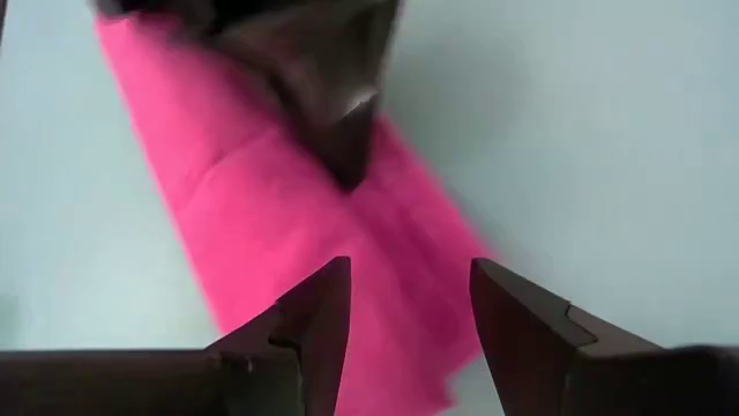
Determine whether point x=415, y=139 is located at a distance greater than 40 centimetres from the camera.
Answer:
Nope.
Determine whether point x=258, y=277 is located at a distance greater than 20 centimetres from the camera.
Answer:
Nope.
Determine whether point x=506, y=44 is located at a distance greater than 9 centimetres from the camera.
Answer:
Yep.
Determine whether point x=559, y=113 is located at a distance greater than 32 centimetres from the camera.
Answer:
Nope.
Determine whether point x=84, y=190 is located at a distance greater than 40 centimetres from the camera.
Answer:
Nope.
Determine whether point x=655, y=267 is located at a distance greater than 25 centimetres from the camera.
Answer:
Nope.
